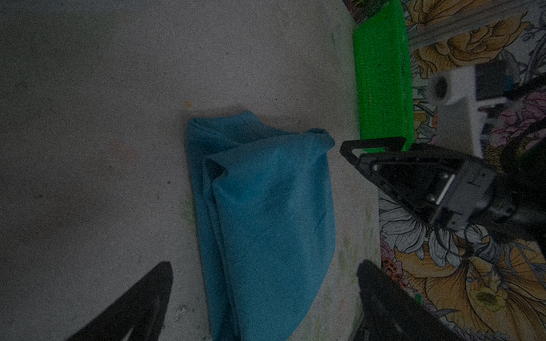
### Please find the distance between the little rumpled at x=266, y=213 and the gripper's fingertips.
About 7.3 cm straight-line.

